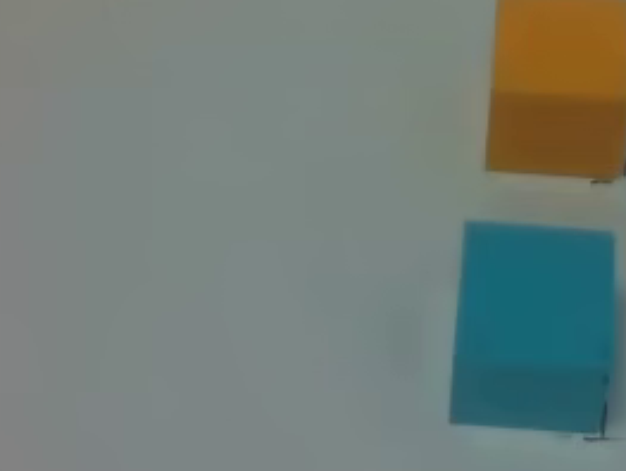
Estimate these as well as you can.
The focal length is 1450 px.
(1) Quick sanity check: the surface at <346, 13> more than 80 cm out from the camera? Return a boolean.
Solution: false
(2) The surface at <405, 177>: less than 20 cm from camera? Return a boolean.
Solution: false
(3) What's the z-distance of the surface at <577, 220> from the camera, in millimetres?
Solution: approx. 428 mm
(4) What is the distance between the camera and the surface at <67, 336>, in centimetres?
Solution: approx. 41.5 cm
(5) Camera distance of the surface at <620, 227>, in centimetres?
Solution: approx. 42.5 cm
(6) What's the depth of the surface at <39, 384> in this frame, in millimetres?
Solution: approx. 407 mm
